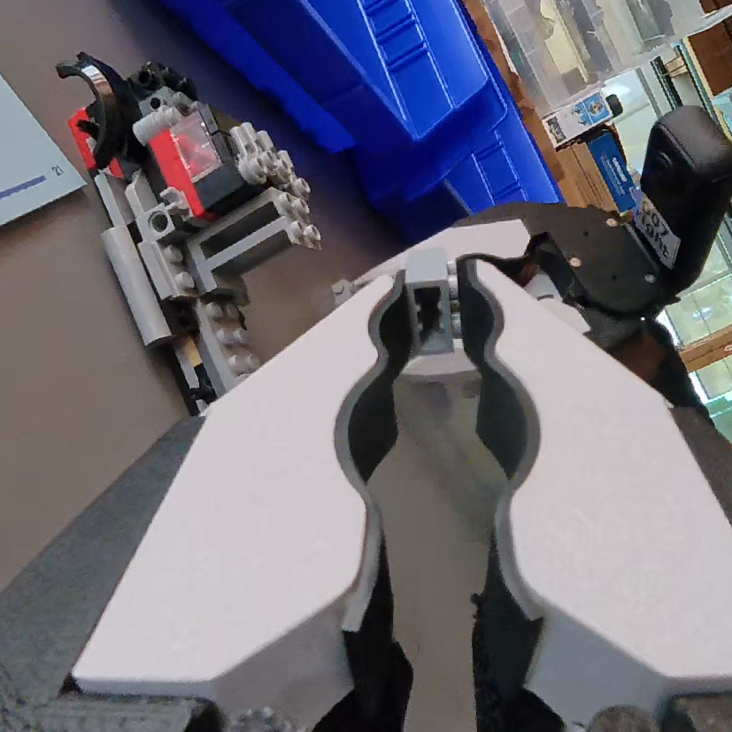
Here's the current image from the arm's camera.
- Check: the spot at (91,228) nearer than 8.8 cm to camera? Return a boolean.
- false
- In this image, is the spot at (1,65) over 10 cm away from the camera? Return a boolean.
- true
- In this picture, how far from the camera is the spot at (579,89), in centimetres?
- Close to 166.0 cm.
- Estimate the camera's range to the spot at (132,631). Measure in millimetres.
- Around 72 mm.
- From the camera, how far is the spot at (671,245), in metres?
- It's about 0.347 m away.
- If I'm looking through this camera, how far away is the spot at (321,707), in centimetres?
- Depth: 7.7 cm.
